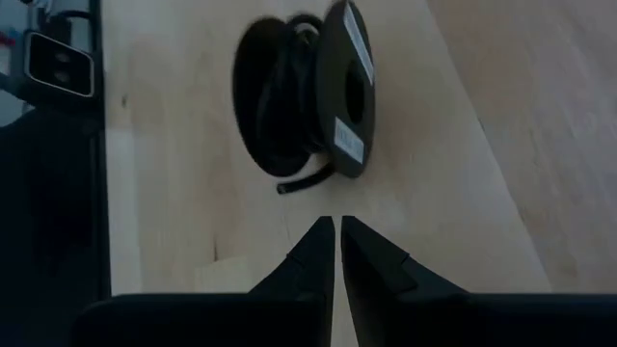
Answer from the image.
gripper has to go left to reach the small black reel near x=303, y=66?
yep
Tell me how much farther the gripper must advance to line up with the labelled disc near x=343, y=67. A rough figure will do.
about 0.02 m
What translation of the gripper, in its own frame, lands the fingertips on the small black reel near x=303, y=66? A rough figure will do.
left 0.01 m, up 0.05 m and forward 0.01 m
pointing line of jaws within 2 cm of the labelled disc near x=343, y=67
nope
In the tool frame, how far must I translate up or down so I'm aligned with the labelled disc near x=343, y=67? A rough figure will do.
up 0.05 m
